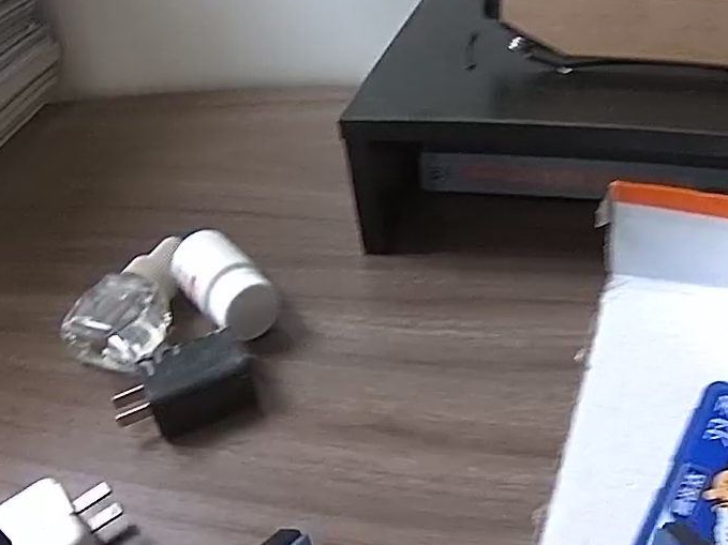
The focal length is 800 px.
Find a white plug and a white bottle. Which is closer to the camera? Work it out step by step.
White plug: at (61, 539), depth: about 24.1 cm
White bottle: at (222, 283), depth: about 34.1 cm
Comparison: 24.1 < 34.1
Answer: white plug
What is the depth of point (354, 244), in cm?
40.6
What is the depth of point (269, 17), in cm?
54.1
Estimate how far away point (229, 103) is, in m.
0.56
